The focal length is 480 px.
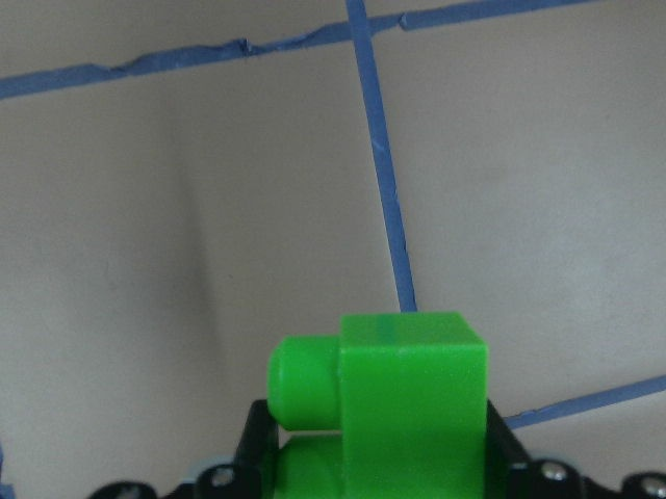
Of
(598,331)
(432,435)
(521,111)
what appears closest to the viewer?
(432,435)

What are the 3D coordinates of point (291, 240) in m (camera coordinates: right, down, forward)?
(-0.023, -0.006, 0.268)

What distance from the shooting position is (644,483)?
101 millimetres

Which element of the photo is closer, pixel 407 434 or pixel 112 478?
pixel 407 434

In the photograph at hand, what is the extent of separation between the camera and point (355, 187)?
269 millimetres

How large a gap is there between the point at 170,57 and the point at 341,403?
0.20m

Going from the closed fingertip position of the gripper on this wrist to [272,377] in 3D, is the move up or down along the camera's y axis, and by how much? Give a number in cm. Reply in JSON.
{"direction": "up", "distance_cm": 2.1}

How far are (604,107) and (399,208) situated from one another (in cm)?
13.3

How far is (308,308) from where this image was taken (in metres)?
0.27

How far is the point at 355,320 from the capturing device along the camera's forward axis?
0.15 m

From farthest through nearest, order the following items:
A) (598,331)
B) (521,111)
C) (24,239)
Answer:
(598,331), (521,111), (24,239)

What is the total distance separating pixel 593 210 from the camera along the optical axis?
11.25 inches

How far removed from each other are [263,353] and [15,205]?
0.15 metres

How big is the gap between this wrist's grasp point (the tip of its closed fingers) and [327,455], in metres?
0.02

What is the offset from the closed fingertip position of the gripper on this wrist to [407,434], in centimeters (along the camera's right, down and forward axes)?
(0.8, -0.8, -3.0)

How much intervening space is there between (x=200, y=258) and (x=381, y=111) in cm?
12.8

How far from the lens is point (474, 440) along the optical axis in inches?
5.14

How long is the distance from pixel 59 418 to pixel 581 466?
0.31 meters

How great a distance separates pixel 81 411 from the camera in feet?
0.88

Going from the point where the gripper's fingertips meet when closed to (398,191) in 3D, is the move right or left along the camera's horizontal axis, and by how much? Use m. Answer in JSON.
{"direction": "right", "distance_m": 0.024}

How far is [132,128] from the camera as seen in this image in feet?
0.83

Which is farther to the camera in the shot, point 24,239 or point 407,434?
point 24,239

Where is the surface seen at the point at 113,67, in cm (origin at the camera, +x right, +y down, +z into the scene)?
(-11.3, -9.5, 24.8)

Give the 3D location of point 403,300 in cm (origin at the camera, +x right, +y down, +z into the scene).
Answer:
(4.0, 2.9, 27.9)

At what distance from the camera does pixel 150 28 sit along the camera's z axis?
247mm

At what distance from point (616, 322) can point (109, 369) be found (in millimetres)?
300
